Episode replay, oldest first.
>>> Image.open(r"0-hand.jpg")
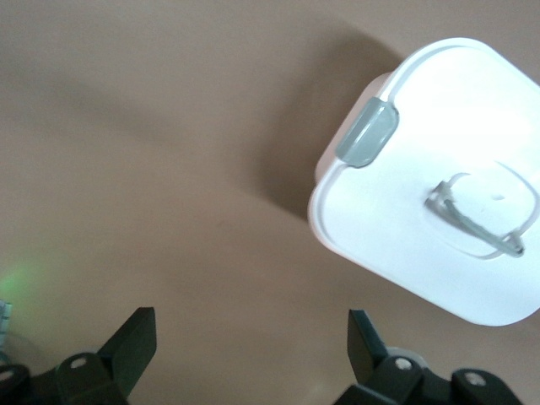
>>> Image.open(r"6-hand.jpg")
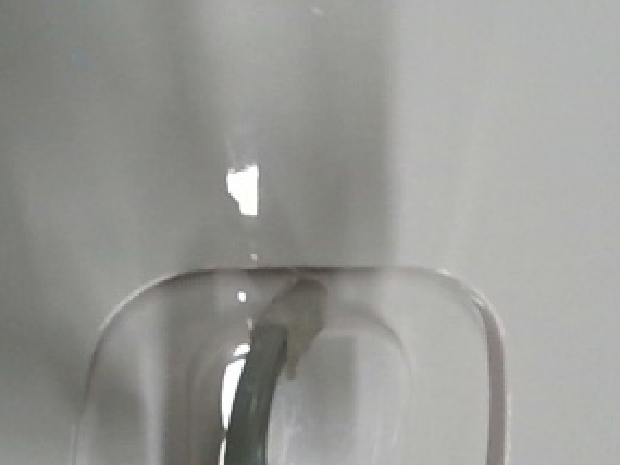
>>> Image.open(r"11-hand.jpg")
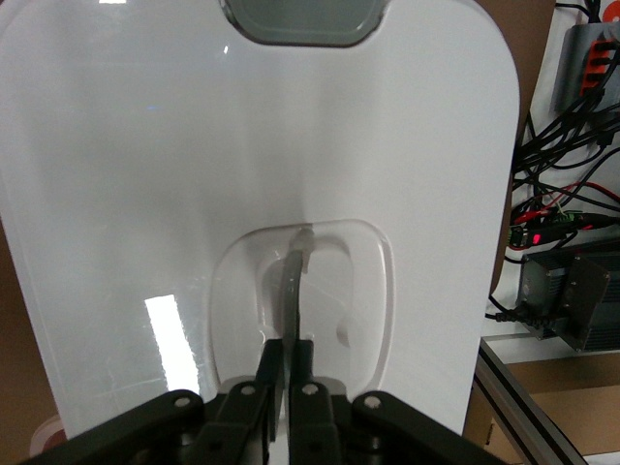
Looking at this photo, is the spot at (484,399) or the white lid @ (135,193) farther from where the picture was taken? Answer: the spot at (484,399)
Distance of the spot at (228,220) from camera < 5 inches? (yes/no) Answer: no
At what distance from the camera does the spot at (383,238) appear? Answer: 8.3 inches
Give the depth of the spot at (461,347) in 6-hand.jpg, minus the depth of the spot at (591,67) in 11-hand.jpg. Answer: -8.6 inches
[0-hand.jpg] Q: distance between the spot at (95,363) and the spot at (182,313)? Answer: 20.0 inches
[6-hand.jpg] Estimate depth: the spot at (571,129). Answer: 7.6 inches
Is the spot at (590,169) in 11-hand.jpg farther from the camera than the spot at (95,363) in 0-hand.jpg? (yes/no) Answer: yes
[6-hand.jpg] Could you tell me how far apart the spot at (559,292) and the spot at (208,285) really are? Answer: 3.4 inches
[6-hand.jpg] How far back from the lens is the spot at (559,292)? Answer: 8.0 inches
